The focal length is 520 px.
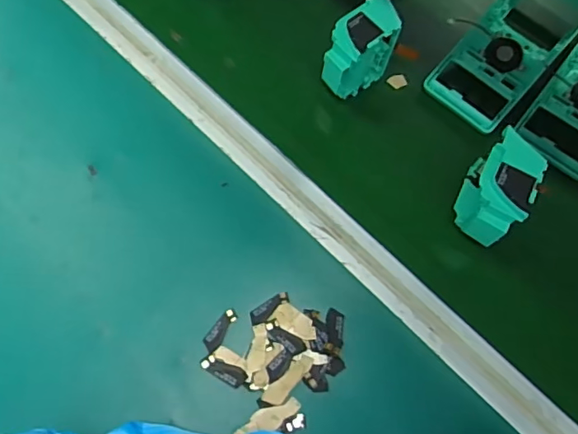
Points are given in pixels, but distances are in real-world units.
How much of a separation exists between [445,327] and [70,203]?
0.329 m

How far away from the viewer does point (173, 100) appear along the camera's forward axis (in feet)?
1.581

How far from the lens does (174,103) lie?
481 millimetres

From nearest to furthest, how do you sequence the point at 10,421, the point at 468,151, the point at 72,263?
1. the point at 10,421
2. the point at 72,263
3. the point at 468,151

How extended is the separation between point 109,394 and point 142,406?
1.09 inches

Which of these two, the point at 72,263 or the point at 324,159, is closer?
the point at 72,263

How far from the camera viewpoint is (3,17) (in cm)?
49.5

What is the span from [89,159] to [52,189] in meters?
0.041

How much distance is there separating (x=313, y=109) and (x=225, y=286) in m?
0.190

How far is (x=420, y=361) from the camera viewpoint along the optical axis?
42.5 centimetres

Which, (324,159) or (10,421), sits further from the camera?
(324,159)

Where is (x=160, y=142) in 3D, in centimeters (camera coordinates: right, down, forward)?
(-11.6, -6.7, 46.9)

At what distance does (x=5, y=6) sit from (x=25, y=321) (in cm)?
30.7

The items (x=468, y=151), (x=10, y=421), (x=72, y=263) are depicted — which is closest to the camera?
(x=10, y=421)

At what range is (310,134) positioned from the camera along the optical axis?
1.658ft

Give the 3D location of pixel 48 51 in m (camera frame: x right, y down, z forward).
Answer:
(-0.227, -0.156, 0.489)

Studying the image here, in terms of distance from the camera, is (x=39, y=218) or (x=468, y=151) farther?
(x=468, y=151)

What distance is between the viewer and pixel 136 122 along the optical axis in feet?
1.551

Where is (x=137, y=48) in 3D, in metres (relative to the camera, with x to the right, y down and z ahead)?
(-0.146, -0.162, 0.499)

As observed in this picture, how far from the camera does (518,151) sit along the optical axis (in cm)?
40.4

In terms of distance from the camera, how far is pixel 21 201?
0.436 metres

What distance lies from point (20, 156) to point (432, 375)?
39.2cm

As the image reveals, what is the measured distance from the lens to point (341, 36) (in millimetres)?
442
